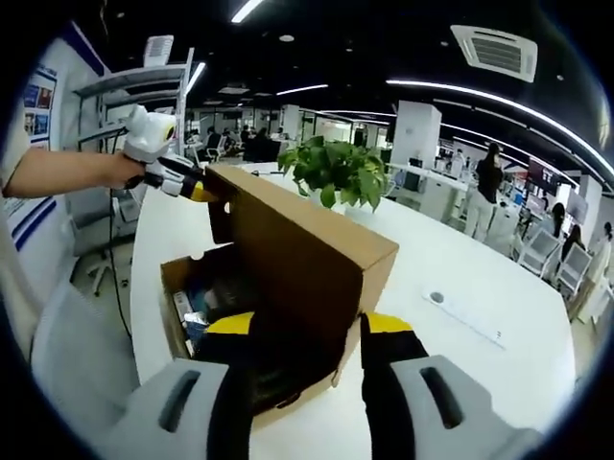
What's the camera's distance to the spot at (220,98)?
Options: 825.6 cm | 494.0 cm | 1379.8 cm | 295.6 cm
494.0 cm
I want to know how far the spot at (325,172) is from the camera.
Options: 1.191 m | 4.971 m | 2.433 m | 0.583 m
0.583 m
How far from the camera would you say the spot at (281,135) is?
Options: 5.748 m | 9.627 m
5.748 m
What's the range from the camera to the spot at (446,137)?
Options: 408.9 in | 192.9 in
192.9 in
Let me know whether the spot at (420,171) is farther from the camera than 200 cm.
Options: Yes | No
Yes
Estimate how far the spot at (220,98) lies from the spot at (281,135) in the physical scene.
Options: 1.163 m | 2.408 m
2.408 m
